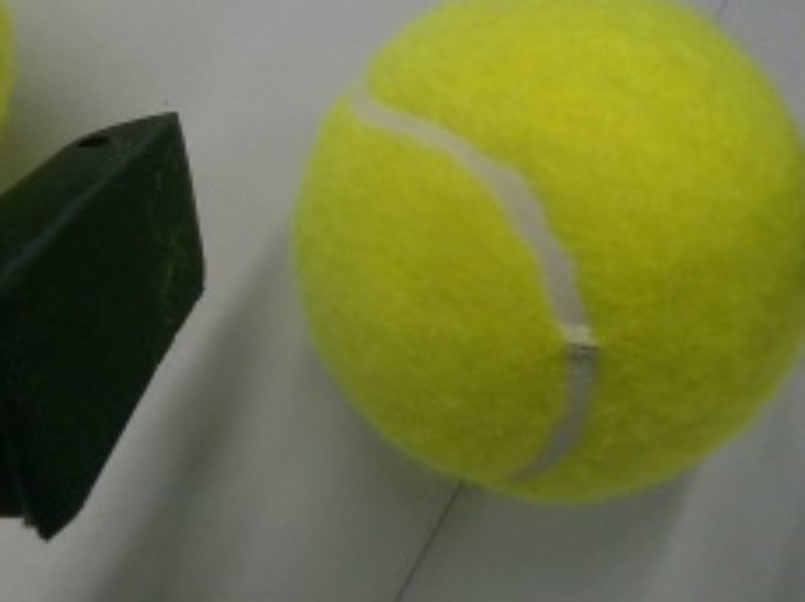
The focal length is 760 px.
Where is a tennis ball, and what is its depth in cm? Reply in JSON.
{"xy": [558, 225], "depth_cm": 7.1}
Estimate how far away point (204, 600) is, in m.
0.109
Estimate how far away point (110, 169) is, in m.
0.080
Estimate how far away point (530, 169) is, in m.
0.072
